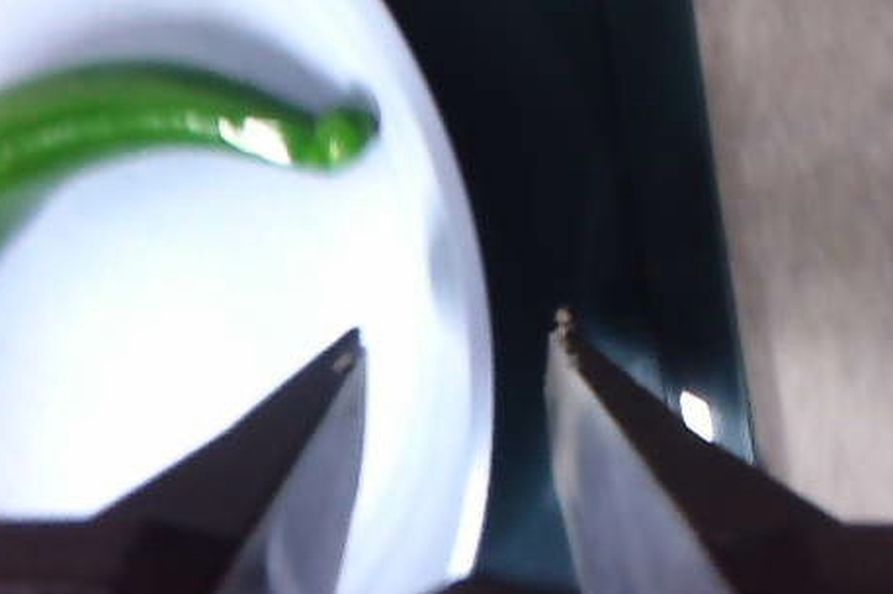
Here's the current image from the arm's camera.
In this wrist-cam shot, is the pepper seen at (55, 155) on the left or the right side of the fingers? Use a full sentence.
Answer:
Horizontally, the pepper seen at (55, 155) is offset from the gripper to the left.
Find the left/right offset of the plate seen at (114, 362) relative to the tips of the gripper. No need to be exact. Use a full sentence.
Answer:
The lateral move that lines the hand up with the plate seen at (114, 362) is 3 in to the left.
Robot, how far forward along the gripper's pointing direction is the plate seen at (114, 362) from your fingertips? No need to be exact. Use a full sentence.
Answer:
Ignoring sideways offset, the plate seen at (114, 362) is ahead of the fingertips along the gripper's axis by 2 in.
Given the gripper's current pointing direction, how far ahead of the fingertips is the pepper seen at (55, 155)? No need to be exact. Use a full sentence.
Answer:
Depth-wise, along the approach, the pepper seen at (55, 155) lies in front of the fingers by 2 in.
